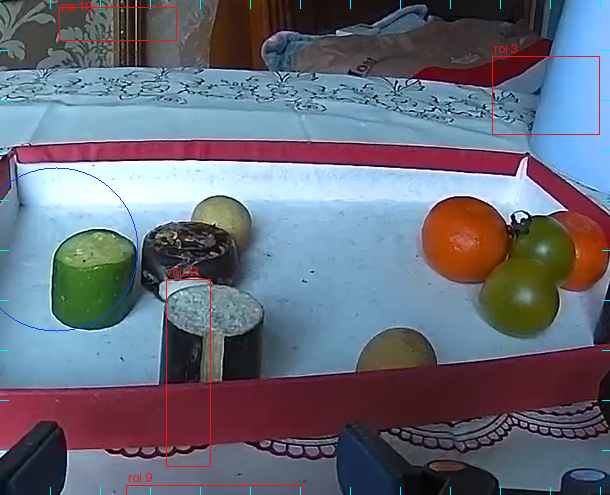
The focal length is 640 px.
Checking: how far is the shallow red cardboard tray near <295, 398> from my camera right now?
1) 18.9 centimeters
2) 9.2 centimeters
1)
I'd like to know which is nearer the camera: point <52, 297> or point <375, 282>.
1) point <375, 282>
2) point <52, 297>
2)
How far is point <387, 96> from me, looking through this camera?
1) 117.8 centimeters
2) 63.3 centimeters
2)
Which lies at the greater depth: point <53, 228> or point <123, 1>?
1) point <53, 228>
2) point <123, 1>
2)
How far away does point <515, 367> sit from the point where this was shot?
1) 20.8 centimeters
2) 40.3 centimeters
1)
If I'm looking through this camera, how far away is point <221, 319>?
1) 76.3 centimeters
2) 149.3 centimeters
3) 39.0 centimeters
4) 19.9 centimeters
4)
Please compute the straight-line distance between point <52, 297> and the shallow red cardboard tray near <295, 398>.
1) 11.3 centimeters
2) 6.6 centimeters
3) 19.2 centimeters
1)
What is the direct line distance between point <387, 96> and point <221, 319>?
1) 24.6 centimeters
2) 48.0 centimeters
2)
